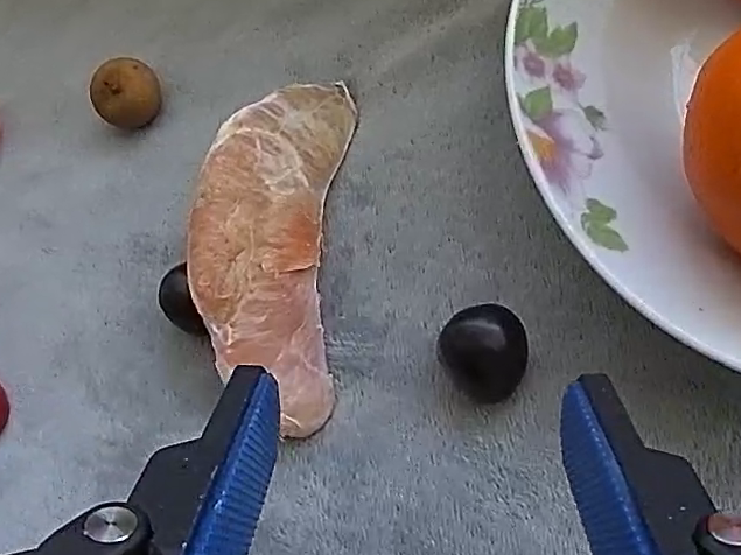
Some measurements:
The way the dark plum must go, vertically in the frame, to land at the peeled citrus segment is up.
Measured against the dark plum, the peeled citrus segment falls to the left in the image.
